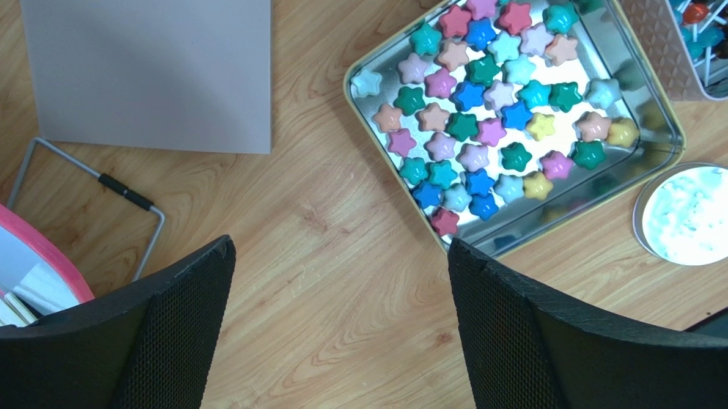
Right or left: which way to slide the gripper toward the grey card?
Left
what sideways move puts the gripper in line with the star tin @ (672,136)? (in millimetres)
Right by 232 millimetres
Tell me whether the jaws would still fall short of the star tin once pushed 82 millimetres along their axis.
Yes
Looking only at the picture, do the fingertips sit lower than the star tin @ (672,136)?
Yes
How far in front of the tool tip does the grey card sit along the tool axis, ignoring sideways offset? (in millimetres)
218 millimetres
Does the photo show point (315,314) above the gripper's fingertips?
No
